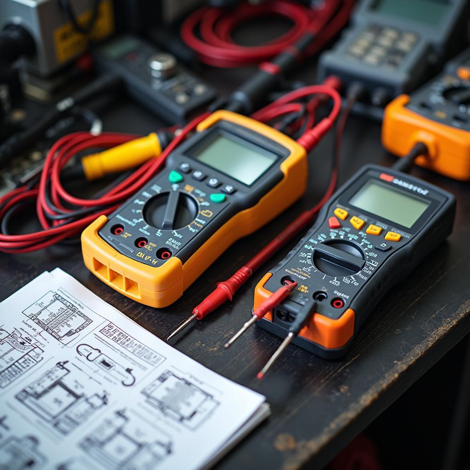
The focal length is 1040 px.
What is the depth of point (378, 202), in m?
0.799
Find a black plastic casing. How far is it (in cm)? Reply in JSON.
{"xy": [383, 260], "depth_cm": 74.9}
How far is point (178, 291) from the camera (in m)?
0.767
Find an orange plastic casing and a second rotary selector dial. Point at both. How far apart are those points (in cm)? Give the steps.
Orange plastic casing: at (232, 231), depth: about 79.6 cm
Second rotary selector dial: at (338, 257), depth: about 75.1 cm
Offset in the image plane: about 8.0 cm
Depth offset = 79.6 - 75.1 = 4.5 cm
Total distance = sqrt(offset in the image plane^2 + depth offset^2) = sqrt(8.0^2 + 4.5^2) = 9.2 cm
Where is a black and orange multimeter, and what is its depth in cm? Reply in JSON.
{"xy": [196, 208], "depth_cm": 78.9}
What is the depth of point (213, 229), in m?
0.777
